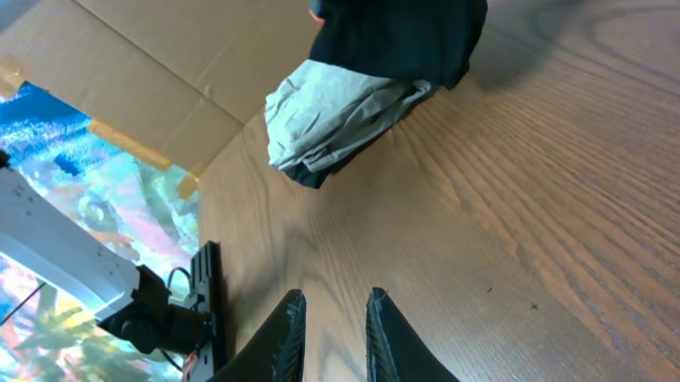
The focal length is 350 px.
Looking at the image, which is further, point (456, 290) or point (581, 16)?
point (581, 16)

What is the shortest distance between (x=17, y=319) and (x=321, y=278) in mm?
1195

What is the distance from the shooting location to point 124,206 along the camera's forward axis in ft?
3.241

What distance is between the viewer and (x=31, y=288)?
3.377ft

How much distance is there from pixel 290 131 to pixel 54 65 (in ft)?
2.011

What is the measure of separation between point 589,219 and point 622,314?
7.8cm

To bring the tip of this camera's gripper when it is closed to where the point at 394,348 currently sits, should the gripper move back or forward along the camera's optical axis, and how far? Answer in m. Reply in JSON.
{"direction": "back", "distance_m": 0.032}

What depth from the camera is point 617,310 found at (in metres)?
0.245

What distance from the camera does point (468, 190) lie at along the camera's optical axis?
379 mm

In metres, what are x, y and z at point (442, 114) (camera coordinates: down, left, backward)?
(-0.102, -0.144, -0.468)

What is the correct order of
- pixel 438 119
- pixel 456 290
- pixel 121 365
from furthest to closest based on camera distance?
pixel 121 365 → pixel 438 119 → pixel 456 290

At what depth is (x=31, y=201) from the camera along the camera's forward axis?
375mm

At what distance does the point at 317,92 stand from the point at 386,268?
0.311 metres

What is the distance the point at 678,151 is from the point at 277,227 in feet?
1.628

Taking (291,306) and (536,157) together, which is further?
(536,157)

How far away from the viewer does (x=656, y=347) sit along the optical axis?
0.224 m

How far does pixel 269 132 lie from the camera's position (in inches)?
23.27

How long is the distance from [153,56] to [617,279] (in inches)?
36.25

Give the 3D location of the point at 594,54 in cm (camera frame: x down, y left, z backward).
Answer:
(-14.3, -27.3, -36.2)

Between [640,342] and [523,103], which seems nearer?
[640,342]

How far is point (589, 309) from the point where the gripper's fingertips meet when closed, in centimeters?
25.5

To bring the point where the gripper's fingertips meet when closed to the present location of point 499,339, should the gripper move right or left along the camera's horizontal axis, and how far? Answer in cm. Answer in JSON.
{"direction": "right", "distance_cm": 13.6}

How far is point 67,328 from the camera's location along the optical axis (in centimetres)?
114.7

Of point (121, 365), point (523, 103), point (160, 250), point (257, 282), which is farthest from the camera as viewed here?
point (121, 365)

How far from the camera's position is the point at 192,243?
1126mm

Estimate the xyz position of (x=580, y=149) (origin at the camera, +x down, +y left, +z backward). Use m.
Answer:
(-0.038, -0.229, -0.321)

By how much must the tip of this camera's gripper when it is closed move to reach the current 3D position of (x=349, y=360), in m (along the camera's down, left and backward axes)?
(0.149, -0.013, -0.273)
